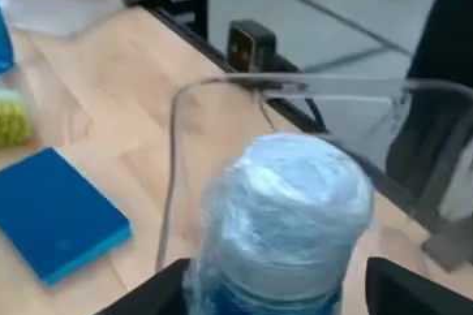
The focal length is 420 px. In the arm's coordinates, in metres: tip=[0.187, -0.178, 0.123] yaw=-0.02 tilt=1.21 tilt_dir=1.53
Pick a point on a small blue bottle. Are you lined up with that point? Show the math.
Small blue bottle: pixel (280, 268)
Going straight down, the gripper lands at: (284, 280)
Offset right in the picture ≈ -0.004 m
Offset up in the picture ≈ -0.012 m, ignoring height (the point only appears above the landing spot because of the viewpoint)
Picture right, in the arm's axes = (cos(yaw), sin(yaw)) = (cos(-0.02), sin(-0.02)) = (1.000, -0.020)
Picture up, in the arm's axes = (-sin(yaw), cos(yaw)) = (0.020, 1.000)
Move = offset right × picture right + offset up × picture up = -0.004 × (1.000, -0.020) + (-0.012) × (0.020, 1.000) = (-0.004, -0.012) m
Target = tip + move = (0.187, -0.178) + (-0.004, -0.012) = (0.183, -0.190) m
Distance to move = √((-0.004)² + (-0.012)²) = 0.013 m
Lined up (within 0.02 m)? 0.013 < 0.02, so yes
